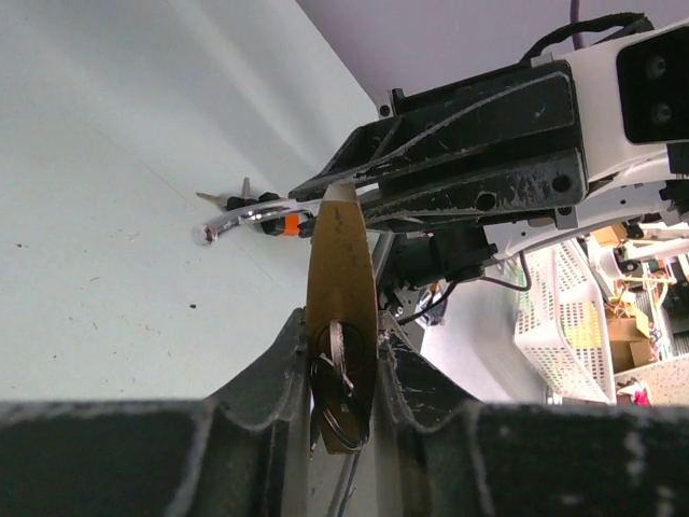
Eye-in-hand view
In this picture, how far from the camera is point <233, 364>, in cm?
Approximately 43.1 centimeters.

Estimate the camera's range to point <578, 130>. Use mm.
Approximately 197 millimeters.

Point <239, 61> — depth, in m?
Approximately 0.574 meters.

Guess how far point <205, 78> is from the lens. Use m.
Approximately 0.522 meters.

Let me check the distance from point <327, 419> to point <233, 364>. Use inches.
Approximately 13.6 inches.

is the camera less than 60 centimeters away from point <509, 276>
No.

